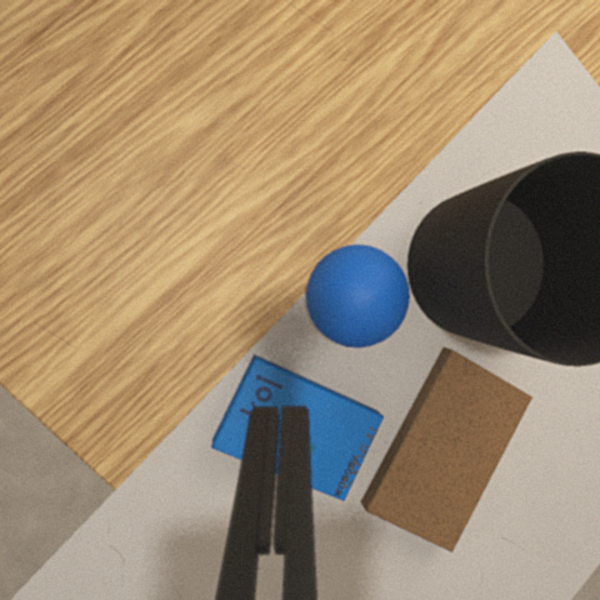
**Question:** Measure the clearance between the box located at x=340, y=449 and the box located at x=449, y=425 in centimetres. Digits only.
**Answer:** 1.5

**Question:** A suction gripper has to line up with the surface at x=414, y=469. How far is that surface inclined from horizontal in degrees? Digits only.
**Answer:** 0

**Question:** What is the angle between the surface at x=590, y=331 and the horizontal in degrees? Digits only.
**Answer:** 89

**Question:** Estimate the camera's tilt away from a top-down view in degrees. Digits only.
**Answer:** 9

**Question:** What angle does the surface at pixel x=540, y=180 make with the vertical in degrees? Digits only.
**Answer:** 1

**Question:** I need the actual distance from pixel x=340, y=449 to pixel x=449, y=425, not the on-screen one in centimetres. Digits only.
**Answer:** 6.3

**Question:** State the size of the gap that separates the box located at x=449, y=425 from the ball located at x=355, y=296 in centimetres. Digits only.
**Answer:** 4.2

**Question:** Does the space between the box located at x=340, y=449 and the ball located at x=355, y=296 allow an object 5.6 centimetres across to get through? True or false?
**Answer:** False

